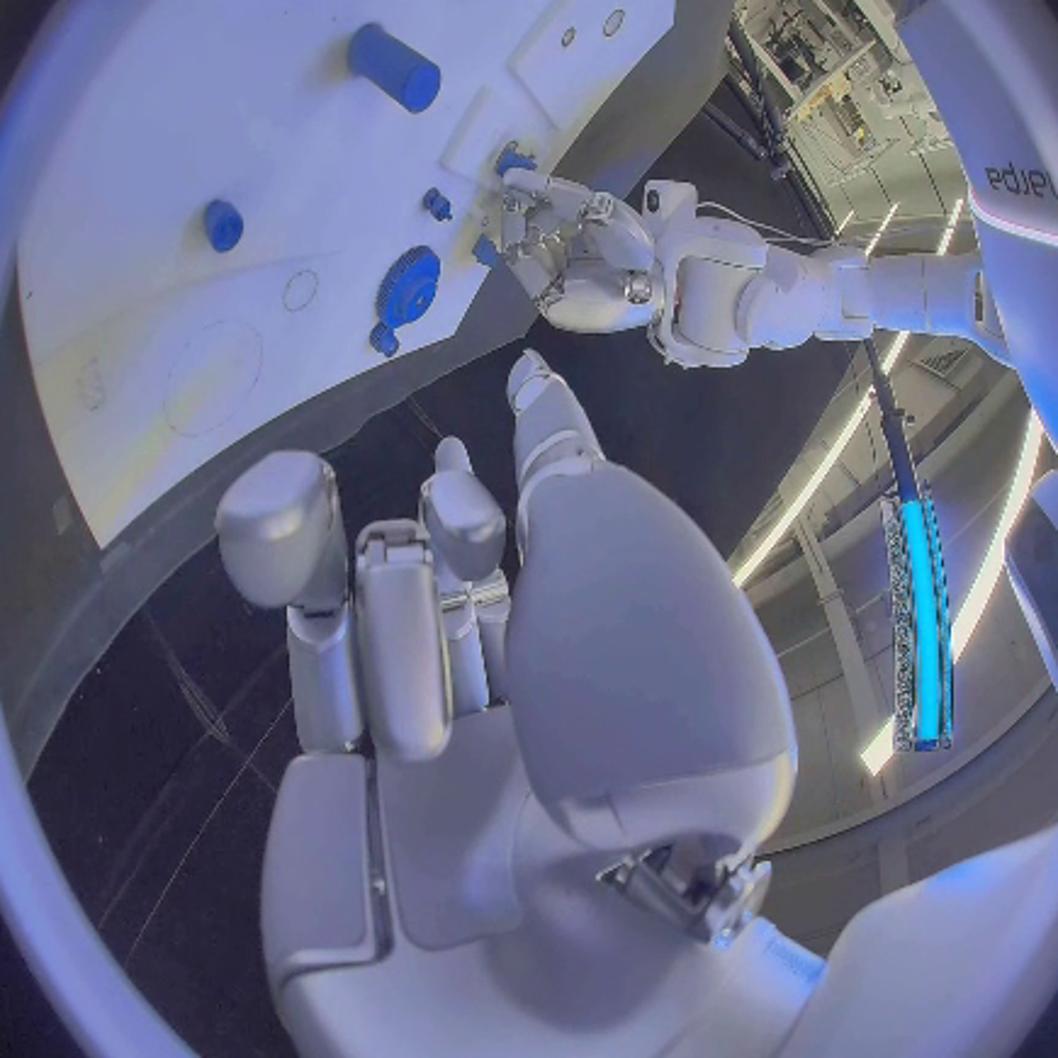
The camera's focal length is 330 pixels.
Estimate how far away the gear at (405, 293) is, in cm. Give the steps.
Real size ≈ 5.8 cm
Edges: (389, 326), (429, 248)
Apparent size = √((429 − 389)² + (326 − 248)²) = 88 px
Distance = focal length × real size ÷ apparent size = 330 × 5.8 ÷ 88 = 21.8 cm
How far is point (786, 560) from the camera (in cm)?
259.7
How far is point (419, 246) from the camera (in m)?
0.207
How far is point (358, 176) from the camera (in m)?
0.117
